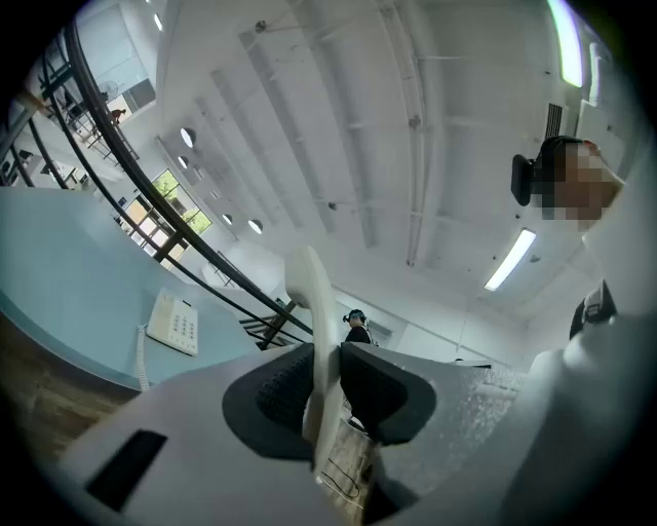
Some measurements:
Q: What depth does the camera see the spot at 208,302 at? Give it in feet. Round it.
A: 3
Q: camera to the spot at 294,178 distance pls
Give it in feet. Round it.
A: 13
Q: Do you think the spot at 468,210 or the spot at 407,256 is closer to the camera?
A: spot at 468,210
